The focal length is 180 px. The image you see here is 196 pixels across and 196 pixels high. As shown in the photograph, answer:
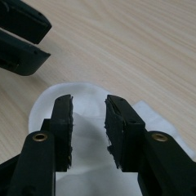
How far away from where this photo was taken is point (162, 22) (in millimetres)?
211

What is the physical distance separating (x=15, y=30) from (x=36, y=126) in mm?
76

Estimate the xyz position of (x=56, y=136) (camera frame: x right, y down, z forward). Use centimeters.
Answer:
(-1.6, 1.5, 6.8)

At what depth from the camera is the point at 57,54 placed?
175mm

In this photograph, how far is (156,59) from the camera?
18.2 centimetres

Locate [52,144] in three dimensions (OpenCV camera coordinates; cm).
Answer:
(-1.6, 1.6, 6.1)

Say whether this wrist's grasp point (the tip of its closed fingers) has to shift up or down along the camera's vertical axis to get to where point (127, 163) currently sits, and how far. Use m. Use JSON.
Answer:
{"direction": "down", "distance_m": 0.020}

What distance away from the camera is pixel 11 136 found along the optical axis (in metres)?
0.130

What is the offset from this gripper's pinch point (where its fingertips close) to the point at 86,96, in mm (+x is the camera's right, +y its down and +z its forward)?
(-3, -7, 34)

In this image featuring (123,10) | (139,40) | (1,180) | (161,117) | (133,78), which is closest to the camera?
(1,180)

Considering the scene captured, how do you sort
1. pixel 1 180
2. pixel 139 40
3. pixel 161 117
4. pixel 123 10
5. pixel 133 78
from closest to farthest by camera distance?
1. pixel 1 180
2. pixel 161 117
3. pixel 133 78
4. pixel 139 40
5. pixel 123 10

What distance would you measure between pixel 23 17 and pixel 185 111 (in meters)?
0.146

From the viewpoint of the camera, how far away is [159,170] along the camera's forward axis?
56mm

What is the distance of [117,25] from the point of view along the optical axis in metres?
0.202

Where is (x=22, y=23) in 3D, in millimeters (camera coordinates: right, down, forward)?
(-56, -55, 126)

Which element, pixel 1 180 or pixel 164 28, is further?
pixel 164 28

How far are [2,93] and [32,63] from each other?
0.059m

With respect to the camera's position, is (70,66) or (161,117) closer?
(161,117)

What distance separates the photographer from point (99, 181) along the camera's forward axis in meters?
0.120

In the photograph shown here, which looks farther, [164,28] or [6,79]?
[164,28]

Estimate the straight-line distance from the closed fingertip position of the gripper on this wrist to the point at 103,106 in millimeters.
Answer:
31

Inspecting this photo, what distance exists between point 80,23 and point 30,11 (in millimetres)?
84

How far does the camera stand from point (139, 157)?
73 mm

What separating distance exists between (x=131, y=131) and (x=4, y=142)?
0.338 feet

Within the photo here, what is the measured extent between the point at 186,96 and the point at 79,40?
0.114 metres

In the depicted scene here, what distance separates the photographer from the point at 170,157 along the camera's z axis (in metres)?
0.059

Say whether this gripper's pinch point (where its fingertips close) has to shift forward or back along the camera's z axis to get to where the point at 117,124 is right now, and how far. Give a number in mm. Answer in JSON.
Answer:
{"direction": "back", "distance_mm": 36}
